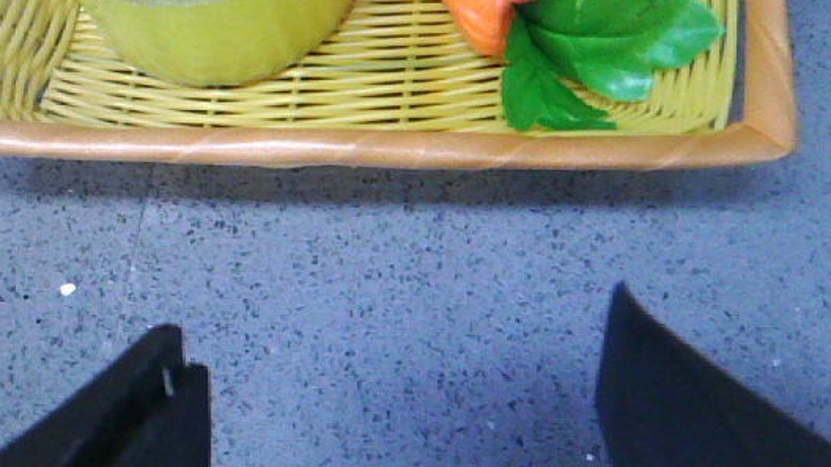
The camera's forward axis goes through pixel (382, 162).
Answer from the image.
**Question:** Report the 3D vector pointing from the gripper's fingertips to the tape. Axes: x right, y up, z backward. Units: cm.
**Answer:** [-5.5, 8.0, -14.4]

